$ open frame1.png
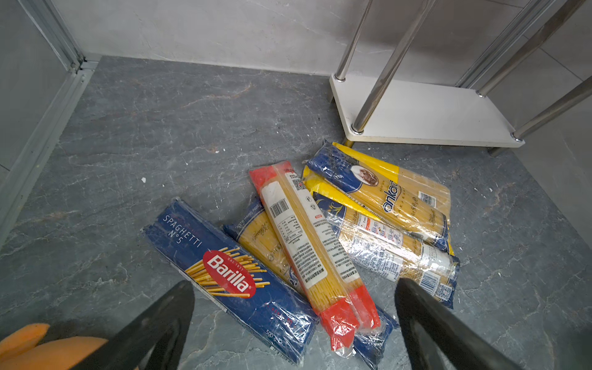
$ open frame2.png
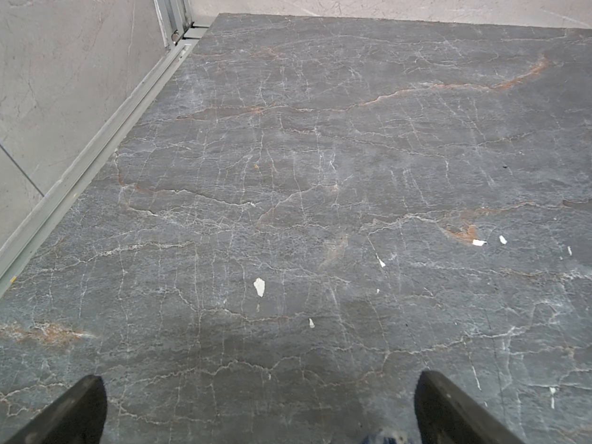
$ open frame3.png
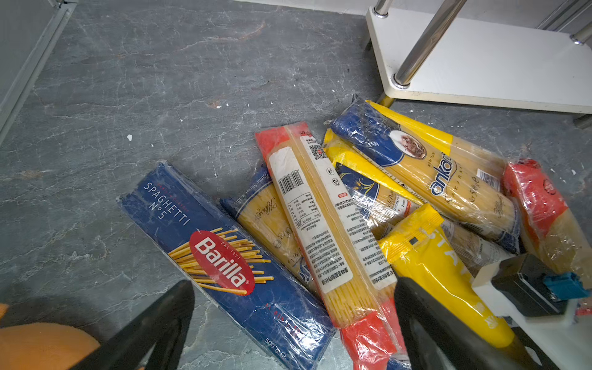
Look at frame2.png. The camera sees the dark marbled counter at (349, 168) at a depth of 23.2 centimetres.
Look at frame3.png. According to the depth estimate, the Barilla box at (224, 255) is 21.4 centimetres from the camera.
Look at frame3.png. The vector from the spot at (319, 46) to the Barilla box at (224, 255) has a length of 40.4 centimetres.
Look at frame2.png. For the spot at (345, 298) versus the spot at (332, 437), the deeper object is the spot at (345, 298).
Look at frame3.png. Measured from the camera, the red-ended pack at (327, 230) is 21.7 centimetres away.
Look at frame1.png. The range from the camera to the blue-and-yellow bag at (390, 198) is 37.1 centimetres.
